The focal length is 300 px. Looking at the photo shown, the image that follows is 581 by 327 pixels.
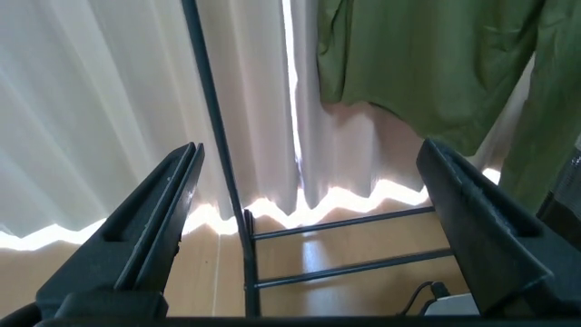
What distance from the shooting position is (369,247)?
88.1 cm

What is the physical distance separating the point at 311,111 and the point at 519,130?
45.4 centimetres

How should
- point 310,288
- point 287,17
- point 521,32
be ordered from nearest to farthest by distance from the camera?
point 521,32, point 287,17, point 310,288

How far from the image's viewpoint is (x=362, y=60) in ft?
2.11

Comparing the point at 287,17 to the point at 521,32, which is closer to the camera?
the point at 521,32

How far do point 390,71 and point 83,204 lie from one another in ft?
3.19

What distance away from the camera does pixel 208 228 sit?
3.182 feet

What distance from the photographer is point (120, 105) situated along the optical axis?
0.75 m

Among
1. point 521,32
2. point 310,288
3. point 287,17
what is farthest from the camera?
point 310,288

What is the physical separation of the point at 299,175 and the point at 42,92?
2.281 feet

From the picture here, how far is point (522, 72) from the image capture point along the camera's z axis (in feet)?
1.50

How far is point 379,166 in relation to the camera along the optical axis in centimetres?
94.4

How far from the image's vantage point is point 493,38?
45.0cm

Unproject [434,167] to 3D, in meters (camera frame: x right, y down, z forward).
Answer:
(0.071, 0.002, 0.139)

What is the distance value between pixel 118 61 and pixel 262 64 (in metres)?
0.33

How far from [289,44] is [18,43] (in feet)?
1.92

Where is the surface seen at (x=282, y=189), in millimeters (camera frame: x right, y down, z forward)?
(-5, 83, 948)

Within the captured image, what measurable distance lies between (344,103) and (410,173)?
0.41 meters

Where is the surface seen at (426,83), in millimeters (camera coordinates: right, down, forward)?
(276, -156, 568)

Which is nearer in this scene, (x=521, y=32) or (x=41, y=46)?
(x=521, y=32)

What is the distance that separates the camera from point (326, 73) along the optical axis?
2.382 feet

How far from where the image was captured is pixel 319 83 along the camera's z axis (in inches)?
29.98

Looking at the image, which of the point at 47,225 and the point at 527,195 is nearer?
the point at 527,195
